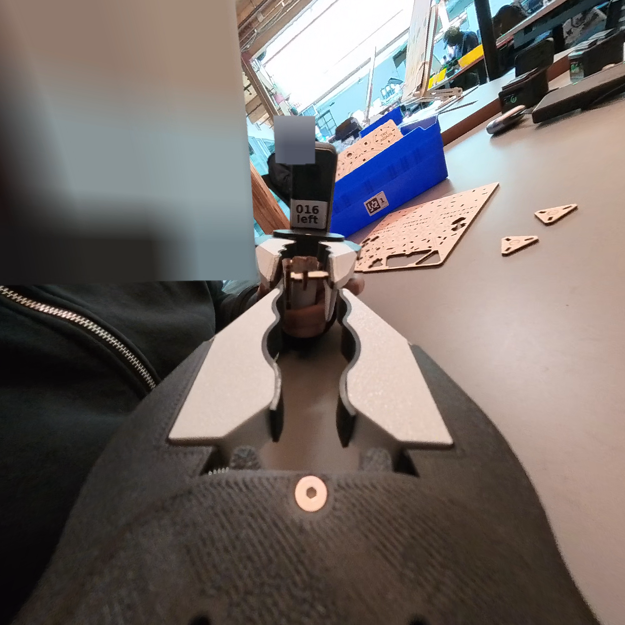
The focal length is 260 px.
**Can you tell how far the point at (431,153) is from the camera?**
17.9 in

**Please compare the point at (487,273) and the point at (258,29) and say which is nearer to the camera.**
the point at (487,273)

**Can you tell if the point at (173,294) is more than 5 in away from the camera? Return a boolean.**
true

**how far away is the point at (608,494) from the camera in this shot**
4.1 in

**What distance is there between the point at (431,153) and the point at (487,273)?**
12.9 in

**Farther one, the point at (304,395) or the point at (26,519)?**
the point at (304,395)

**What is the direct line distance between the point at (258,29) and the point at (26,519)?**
260.9 in

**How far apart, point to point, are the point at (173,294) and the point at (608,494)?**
12.1 in

